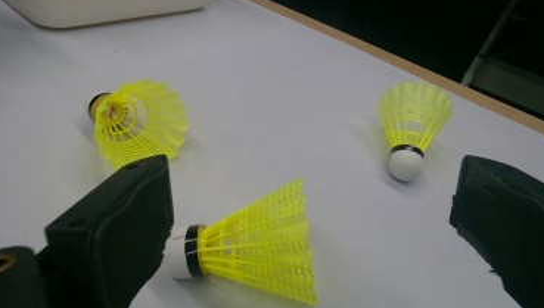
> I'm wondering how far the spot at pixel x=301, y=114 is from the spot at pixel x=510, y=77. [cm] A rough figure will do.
approx. 155cm
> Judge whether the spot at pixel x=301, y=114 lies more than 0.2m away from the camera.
yes
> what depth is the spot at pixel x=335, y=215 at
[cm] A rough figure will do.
approx. 22cm
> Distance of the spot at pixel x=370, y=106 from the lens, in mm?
approx. 344mm
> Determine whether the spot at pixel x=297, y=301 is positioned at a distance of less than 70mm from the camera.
no
